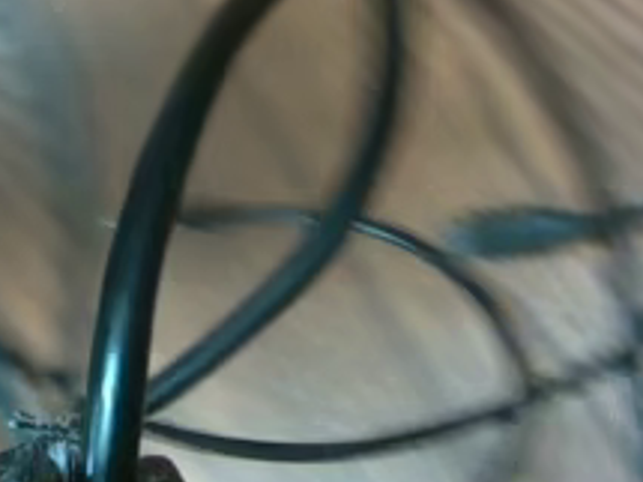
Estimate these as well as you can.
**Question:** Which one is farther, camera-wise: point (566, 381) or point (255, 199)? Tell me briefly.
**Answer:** That would be point (255, 199).

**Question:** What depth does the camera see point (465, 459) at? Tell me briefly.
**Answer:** Close to 311 millimetres.

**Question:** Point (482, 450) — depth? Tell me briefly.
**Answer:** 309 millimetres from the camera.

